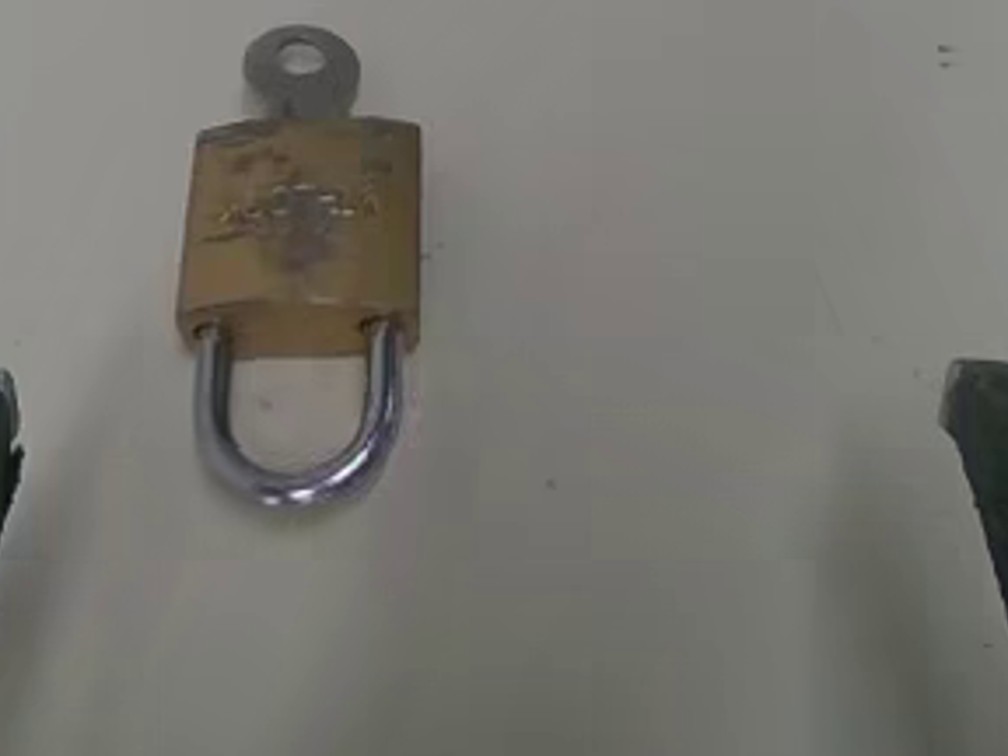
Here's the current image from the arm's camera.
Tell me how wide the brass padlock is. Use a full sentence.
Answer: The true width of the brass padlock is 2.3 cm.
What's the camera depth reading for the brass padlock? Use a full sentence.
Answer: Looking through the camera, the brass padlock is about 13.6 cm away.
